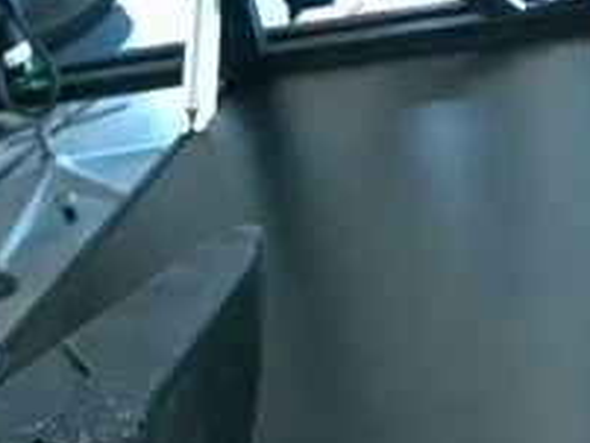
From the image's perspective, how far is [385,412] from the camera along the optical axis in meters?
0.404

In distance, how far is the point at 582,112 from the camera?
2.088 ft

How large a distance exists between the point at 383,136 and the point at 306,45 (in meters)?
0.235

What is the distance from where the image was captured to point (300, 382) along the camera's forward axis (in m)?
0.443

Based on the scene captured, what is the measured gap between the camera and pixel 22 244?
133.75 inches

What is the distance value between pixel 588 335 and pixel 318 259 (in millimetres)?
167

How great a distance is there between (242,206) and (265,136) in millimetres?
121

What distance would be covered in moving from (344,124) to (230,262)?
0.623 metres

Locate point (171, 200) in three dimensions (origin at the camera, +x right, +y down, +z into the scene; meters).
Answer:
(-0.082, -0.015, 0.657)

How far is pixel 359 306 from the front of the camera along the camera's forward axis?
1.590 ft

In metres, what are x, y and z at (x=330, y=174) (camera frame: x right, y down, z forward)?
(0.024, -0.032, 0.633)

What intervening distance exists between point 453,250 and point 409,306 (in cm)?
5.4

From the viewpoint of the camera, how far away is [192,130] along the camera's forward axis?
2.565ft

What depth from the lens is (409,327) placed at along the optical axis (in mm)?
458

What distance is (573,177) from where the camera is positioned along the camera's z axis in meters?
0.553

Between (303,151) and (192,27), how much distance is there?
0.204 m

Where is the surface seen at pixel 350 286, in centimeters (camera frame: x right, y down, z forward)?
(3.0, 3.3, 50.4)

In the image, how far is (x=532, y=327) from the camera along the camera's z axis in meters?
0.433
